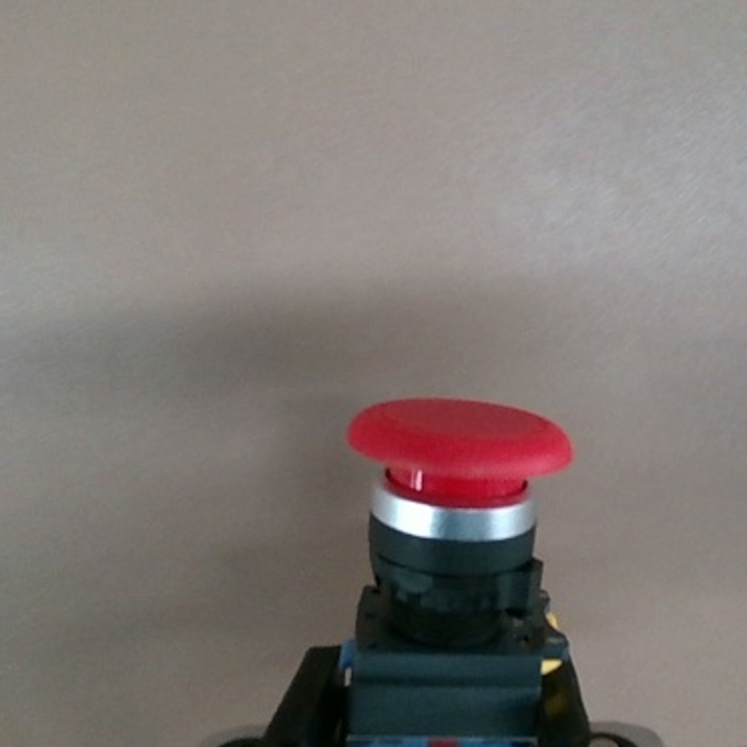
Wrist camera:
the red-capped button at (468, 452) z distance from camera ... 12.4 centimetres
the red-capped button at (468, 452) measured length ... 3.7 centimetres
